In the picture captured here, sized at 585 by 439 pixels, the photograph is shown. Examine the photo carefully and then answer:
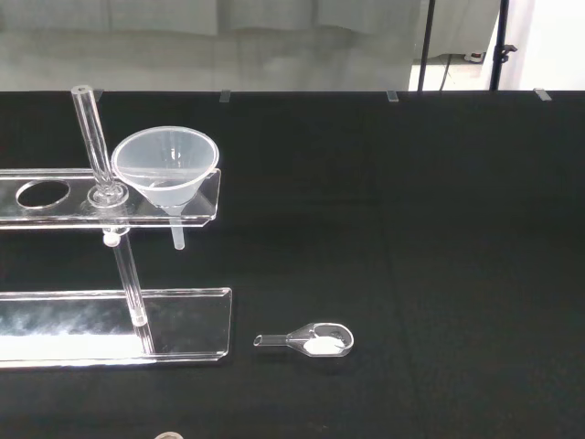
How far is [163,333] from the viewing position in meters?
0.614

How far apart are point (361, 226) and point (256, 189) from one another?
167 millimetres

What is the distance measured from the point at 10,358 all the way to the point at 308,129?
0.567 meters

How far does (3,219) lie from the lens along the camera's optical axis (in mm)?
471

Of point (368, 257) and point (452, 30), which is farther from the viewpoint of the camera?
point (452, 30)

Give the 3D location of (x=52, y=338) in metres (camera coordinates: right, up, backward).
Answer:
(-0.261, -0.128, -0.608)

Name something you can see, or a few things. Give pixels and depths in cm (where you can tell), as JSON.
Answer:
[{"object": "small clear scoop", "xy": [309, 341]}, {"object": "black cloth", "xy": [457, 230], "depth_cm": 75.7}, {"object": "transparent funnel stand", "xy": [120, 320]}]

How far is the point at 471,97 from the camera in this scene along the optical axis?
1.044 m

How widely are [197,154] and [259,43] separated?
973mm

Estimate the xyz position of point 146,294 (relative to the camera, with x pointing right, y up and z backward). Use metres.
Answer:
(-0.174, -0.086, -0.658)

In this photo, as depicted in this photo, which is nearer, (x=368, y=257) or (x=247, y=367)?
(x=247, y=367)

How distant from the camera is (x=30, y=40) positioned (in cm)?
137.8

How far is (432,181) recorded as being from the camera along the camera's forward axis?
0.841 meters

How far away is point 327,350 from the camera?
0.594m

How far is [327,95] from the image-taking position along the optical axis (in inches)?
41.04

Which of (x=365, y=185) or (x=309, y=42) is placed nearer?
(x=365, y=185)

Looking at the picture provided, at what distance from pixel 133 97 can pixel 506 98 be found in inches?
26.97

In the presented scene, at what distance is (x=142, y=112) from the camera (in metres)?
0.980
